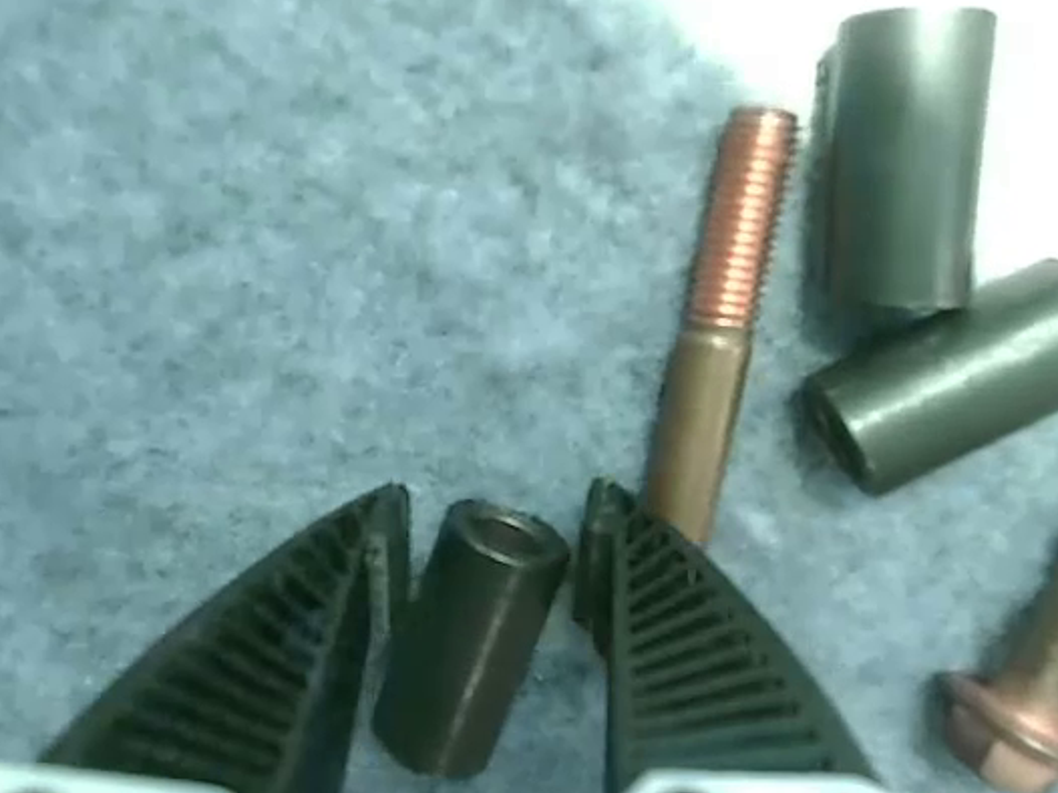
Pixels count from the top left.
Operator: The dark metal sleeve @ x=497, y=566 and the bolt @ x=707, y=373: distance? Report lengths in centimeters. Number only.
Robot: 3.6
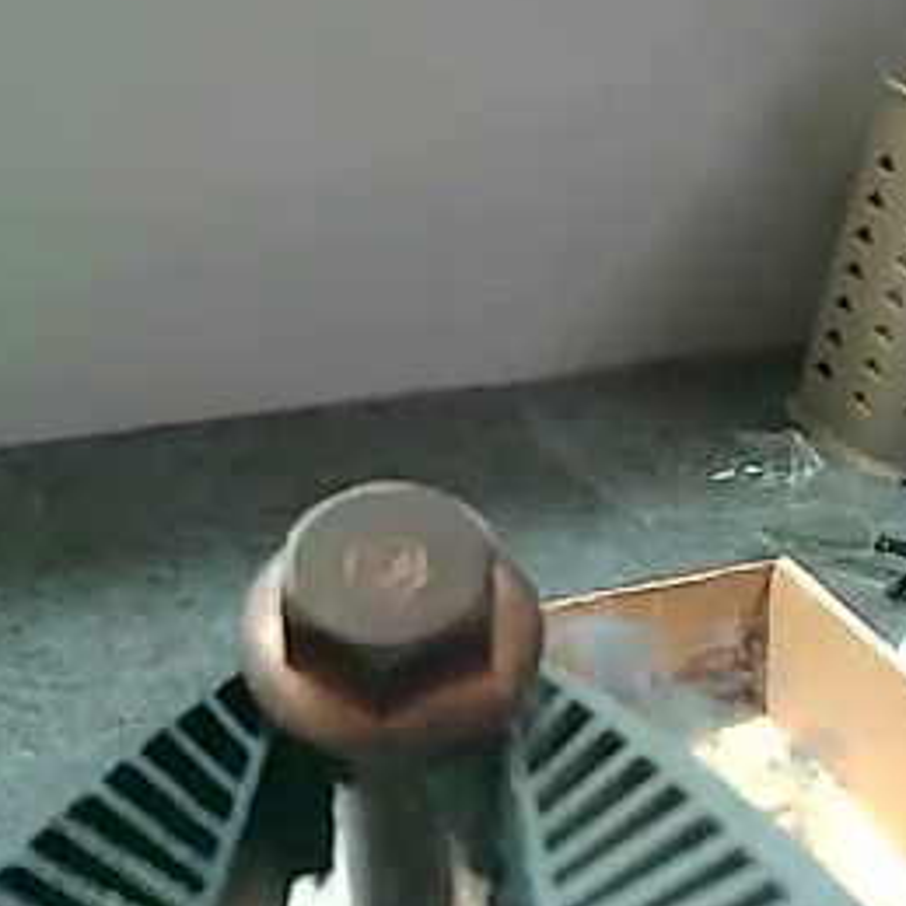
Operator: The cardboard box @ x=743, y=655 and the bolt @ x=393, y=561: distance? Report lengths in centimeters. Number only.
Robot: 42.3
